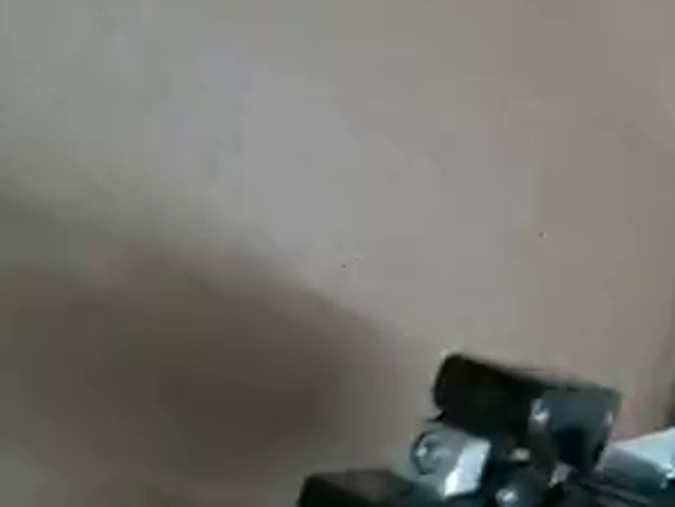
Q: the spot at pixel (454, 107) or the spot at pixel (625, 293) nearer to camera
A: The spot at pixel (454, 107).
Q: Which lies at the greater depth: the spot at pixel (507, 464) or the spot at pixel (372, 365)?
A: The spot at pixel (372, 365).
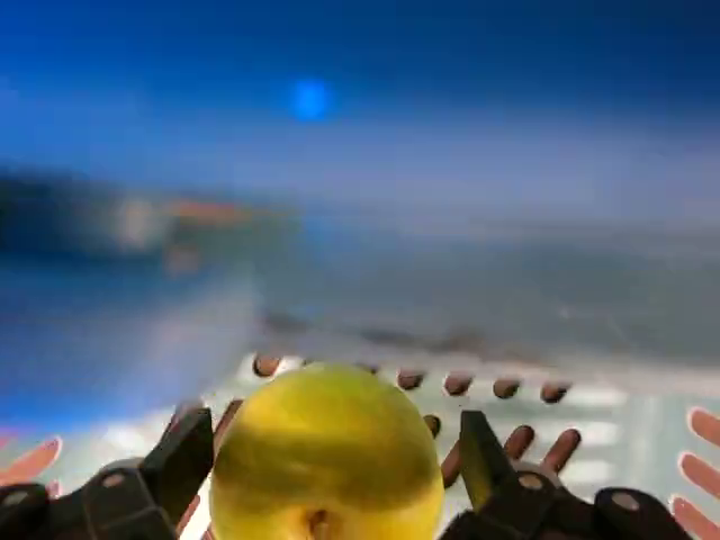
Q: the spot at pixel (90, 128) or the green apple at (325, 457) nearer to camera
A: The green apple at (325, 457).
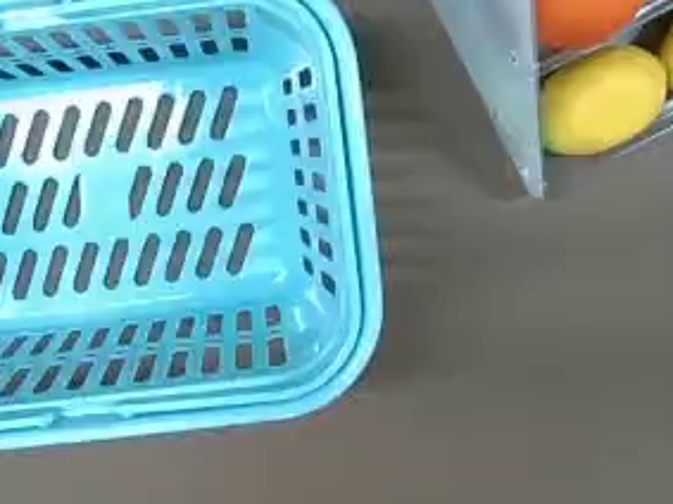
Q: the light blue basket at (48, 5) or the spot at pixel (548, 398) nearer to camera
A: The light blue basket at (48, 5).
